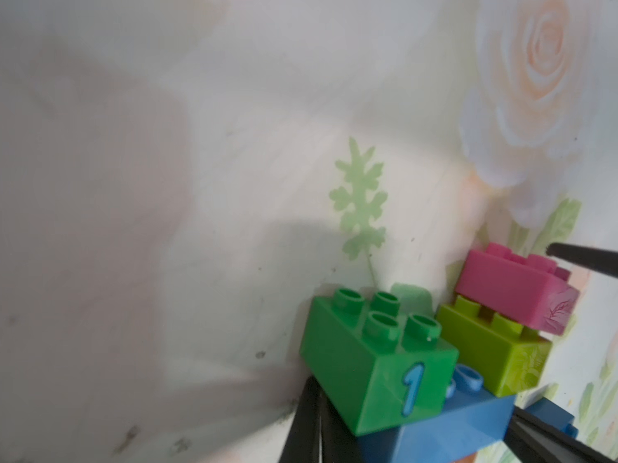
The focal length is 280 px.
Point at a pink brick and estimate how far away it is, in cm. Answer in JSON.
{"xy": [522, 287], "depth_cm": 10.4}
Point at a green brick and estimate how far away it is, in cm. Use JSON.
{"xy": [379, 359], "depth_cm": 6.4}
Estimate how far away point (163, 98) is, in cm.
5.9
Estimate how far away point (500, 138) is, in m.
0.118
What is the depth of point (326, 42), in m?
0.074
